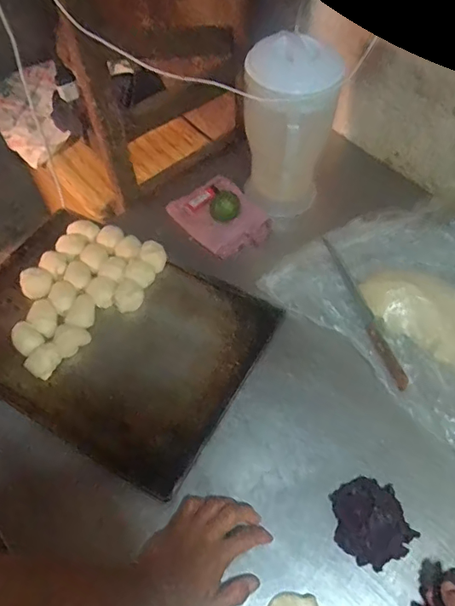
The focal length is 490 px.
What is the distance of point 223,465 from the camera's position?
0.638m

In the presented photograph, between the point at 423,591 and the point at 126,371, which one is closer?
the point at 423,591

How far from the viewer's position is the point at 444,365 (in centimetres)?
69.4

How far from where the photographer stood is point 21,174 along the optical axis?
75.91 inches

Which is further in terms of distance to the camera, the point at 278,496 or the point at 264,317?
the point at 264,317

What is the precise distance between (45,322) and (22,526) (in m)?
0.287

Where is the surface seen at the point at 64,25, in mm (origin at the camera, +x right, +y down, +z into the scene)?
(-240, -408, 714)

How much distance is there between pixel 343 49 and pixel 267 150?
0.300 metres

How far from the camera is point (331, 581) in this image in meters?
0.570

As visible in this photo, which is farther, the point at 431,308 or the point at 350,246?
the point at 350,246

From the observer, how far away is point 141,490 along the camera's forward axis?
0.619 metres

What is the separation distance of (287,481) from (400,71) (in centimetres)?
68.9

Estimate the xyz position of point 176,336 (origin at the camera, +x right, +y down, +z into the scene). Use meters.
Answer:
(-0.078, 0.052, 0.748)

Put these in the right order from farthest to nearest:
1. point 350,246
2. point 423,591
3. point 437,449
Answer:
point 350,246
point 437,449
point 423,591

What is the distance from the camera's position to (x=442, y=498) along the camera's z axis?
2.108 feet

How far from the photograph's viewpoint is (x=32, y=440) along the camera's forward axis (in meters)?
0.650

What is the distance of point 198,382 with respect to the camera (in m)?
0.706

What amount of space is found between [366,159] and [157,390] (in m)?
0.653

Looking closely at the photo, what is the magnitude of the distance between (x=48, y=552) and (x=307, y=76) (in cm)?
68.6

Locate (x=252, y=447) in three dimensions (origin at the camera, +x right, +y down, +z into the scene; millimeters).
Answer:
(34, 195, 654)

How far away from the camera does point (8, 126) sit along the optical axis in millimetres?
1476

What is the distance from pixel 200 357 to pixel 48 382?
22.3cm

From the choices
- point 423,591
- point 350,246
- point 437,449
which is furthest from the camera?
point 350,246
